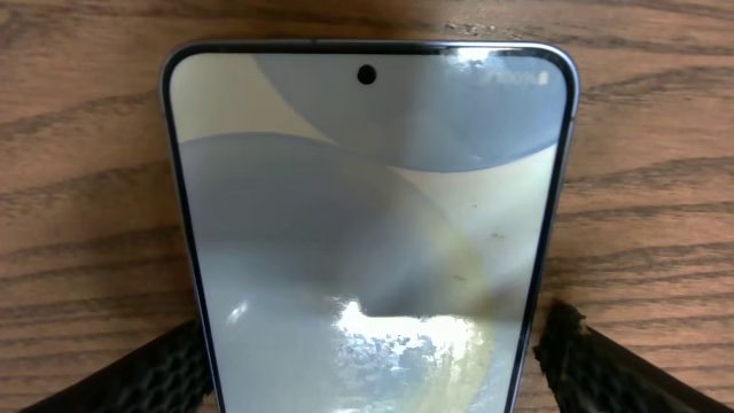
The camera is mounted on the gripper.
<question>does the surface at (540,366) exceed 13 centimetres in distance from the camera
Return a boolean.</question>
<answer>false</answer>
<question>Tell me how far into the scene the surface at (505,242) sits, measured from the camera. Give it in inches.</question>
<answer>About 3.1 inches from the camera.</answer>
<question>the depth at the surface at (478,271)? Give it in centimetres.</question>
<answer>The camera is 8.2 centimetres from the surface at (478,271).</answer>
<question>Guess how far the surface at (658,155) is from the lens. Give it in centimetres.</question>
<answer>I'd say 7.9 centimetres.</answer>
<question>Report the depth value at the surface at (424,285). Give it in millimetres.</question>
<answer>82 millimetres from the camera.</answer>
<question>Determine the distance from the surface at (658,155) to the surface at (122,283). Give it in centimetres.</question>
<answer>They're about 12.7 centimetres apart.</answer>
